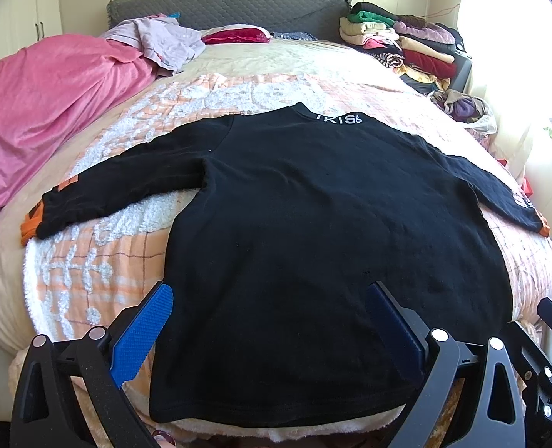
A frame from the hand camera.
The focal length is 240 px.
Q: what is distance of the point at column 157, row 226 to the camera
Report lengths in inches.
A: 9.0 inches.
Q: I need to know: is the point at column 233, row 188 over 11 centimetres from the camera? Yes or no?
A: Yes.
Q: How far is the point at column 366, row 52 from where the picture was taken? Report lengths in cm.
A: 127.2 centimetres.
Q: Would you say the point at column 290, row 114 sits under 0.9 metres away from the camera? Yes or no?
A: Yes.
